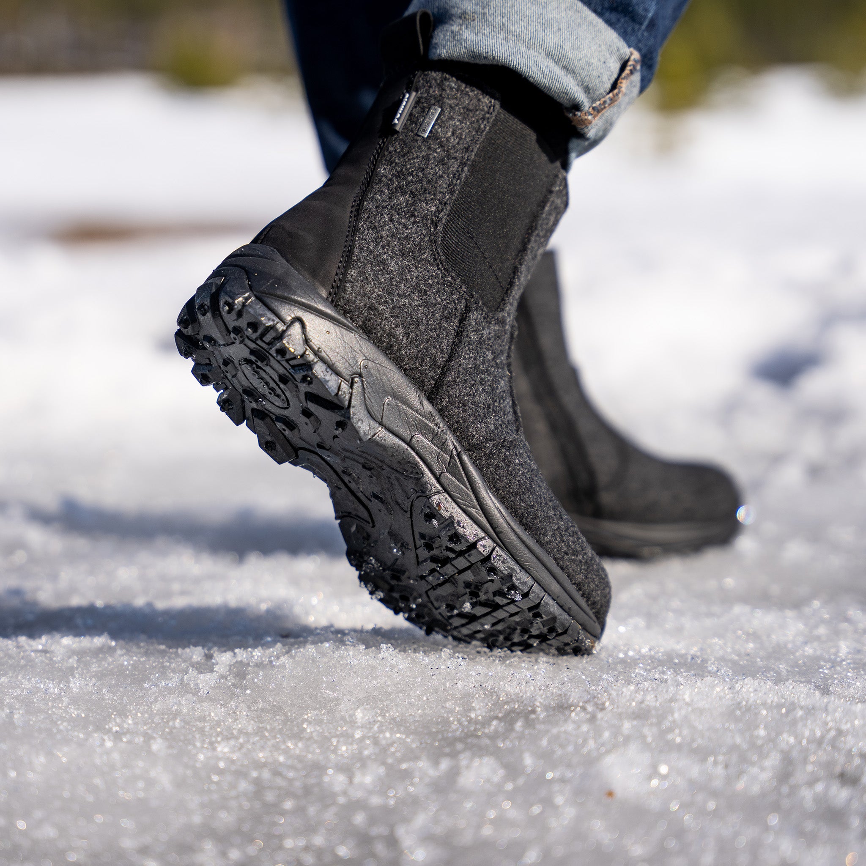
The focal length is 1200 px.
In this image, the depth of the wool felt upper seen at (454, 304) is roughly 22.8 inches.
Measured along its longest side, the wool felt upper seen at (454, 304) is about 11.0 inches.
The real width of the wool felt upper seen at (454, 304) is roughly 3.4 inches.
A ruler laid along the black boot seen at (416, 351) would read about 11.5 inches.
The estimated depth of the midsole seen at (409, 423) from the camera is 21.6 inches.
Looking through the camera, the black boot seen at (416, 351) is about 22.1 inches away.
